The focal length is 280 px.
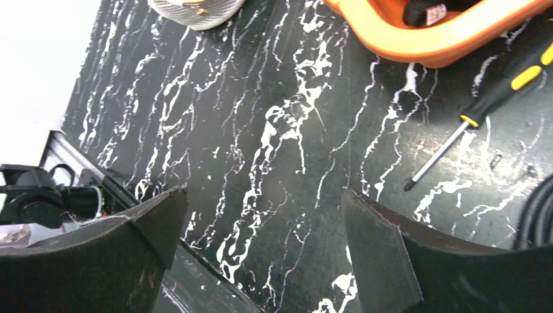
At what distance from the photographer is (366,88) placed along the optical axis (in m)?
0.281

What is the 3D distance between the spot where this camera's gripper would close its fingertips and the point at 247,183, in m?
0.197

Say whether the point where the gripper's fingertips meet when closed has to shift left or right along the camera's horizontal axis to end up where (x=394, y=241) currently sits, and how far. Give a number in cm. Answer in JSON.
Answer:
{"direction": "right", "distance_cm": 4.3}

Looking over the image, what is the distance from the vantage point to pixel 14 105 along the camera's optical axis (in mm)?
598

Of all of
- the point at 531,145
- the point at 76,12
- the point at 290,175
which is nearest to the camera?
the point at 531,145

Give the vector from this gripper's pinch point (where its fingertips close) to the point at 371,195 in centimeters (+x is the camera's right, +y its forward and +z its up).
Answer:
(9.6, 11.5, -1.6)

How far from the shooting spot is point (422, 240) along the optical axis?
0.074 meters

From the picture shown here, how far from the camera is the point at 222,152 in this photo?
373mm

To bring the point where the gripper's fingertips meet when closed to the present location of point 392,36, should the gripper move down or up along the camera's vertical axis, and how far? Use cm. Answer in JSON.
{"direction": "up", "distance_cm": 9.0}

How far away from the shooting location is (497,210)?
0.213 metres

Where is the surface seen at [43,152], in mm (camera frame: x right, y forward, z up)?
(-567, 678, 16)

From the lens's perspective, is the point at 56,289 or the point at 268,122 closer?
the point at 56,289

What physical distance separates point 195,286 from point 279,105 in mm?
258

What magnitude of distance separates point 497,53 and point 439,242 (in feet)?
0.767

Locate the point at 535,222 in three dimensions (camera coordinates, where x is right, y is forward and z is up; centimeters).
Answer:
(18.0, 19.5, -4.4)

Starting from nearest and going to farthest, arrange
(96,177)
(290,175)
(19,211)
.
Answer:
(290,175) < (19,211) < (96,177)

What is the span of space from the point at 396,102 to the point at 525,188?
11.8cm

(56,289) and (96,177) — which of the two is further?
(96,177)

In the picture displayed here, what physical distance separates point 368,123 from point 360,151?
28mm

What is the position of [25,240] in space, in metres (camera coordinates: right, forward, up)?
(-0.610, 0.677, -0.197)

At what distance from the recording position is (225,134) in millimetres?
374

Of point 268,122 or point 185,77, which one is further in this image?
point 185,77

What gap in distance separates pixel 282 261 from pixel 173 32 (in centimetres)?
40.4

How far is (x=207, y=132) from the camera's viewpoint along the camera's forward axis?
39.3 cm

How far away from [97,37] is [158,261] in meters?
0.691

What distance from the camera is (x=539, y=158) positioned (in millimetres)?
204

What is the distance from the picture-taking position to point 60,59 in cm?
62.7
